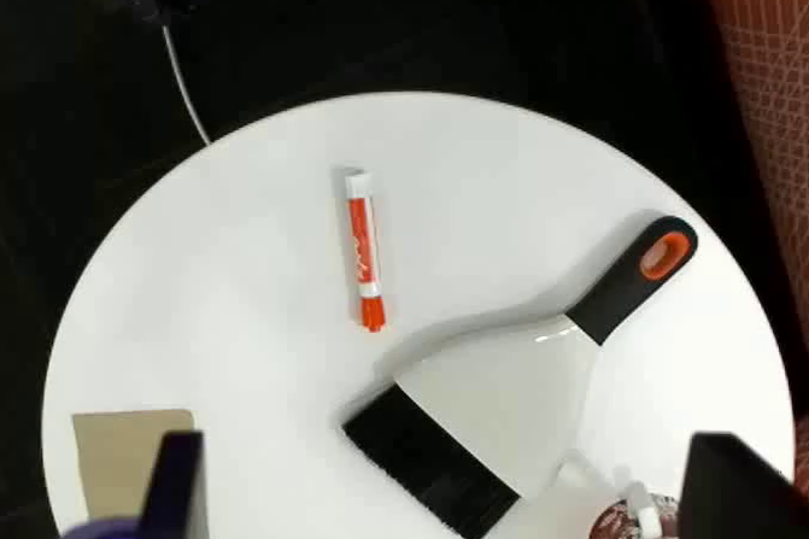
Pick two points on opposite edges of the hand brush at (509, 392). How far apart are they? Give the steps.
Physical size ~ 28.5 cm
Endpoints: (408, 490), (687, 224)
Size in pixels = sqrt((687 - 408)**2 + (490 - 224)**2) = 385 px
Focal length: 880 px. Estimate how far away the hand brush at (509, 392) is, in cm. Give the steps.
Distance from the camera = focal length * physical size / size in pixels = 880 * 28.5 / 385 = 65.1 cm
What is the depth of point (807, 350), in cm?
106.1
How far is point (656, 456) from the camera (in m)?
0.693
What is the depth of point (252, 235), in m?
0.680
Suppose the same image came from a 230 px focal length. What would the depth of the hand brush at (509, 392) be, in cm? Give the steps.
Distance from the camera = focal length * physical size / size in pixels = 230 * 28.5 / 385 = 17.0 cm
